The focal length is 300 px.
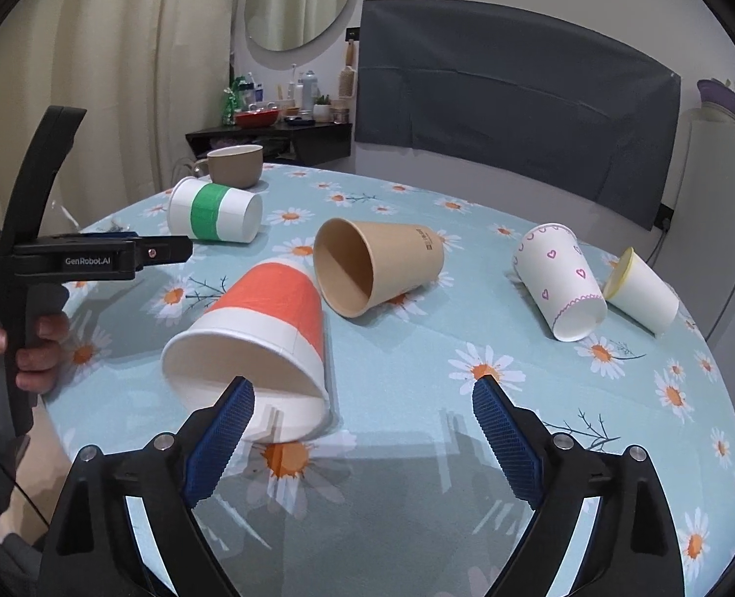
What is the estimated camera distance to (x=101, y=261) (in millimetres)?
106

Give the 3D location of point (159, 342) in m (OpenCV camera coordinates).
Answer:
(-0.152, 0.032, 0.181)

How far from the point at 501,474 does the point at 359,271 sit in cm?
18.9

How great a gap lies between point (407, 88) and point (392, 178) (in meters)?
0.356

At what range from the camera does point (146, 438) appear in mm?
122

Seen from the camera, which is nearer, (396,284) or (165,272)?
(396,284)

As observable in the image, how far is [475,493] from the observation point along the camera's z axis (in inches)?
4.79

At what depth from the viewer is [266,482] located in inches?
4.70

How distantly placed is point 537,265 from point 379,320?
0.486 feet

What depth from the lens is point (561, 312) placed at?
0.653 ft

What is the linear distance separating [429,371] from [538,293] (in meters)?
0.127

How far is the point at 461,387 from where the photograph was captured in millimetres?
178

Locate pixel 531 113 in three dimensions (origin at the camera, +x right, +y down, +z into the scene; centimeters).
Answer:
(52.3, -58.5, 71.9)

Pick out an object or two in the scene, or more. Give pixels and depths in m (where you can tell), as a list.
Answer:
- yellow-rimmed white cup (640,296)
- brown paper cup (375,266): 0.184 m
- orange-banded cup (258,335): 0.107 m

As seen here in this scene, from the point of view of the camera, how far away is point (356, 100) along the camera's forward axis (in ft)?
3.185

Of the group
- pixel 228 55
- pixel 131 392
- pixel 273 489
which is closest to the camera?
pixel 273 489

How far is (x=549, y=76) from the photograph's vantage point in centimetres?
61.9

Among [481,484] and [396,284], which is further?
[396,284]
